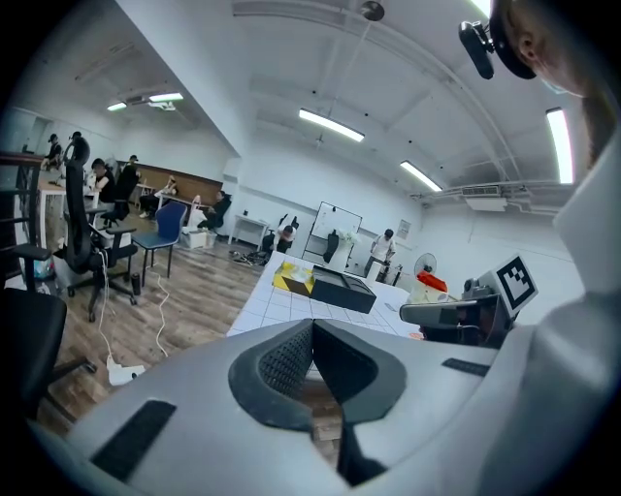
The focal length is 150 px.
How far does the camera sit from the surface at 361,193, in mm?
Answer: I'd estimate 3857 millimeters.
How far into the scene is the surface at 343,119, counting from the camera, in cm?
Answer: I'd estimate 244.6 centimeters.
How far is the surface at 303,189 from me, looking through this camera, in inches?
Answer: That's 144.7 inches.
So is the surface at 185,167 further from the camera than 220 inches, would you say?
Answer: no
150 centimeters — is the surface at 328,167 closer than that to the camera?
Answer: no
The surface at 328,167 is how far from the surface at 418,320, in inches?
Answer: Around 165.0 inches, point to point.
